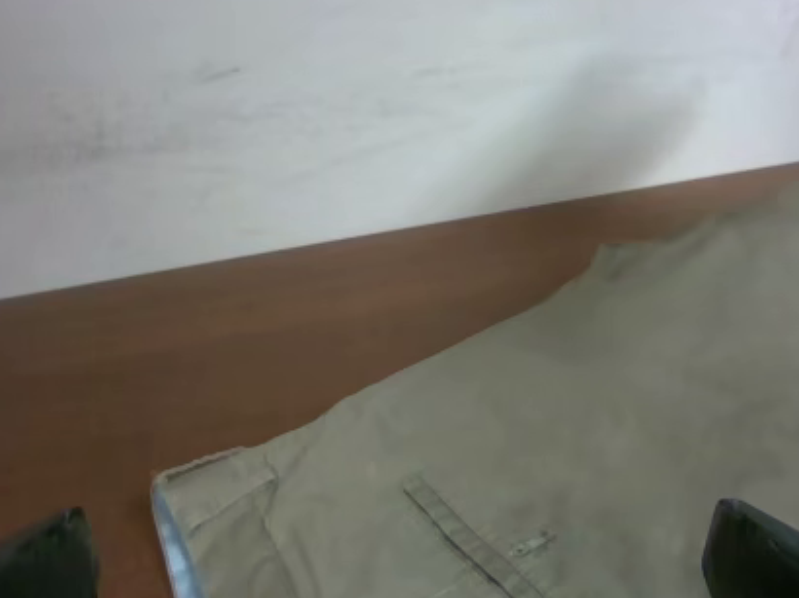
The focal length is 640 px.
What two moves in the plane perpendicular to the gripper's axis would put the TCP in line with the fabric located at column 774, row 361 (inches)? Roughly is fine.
Right 9 in / down 5 in.

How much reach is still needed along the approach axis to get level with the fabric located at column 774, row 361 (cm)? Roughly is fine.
27 cm.

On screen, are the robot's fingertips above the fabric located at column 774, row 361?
No.

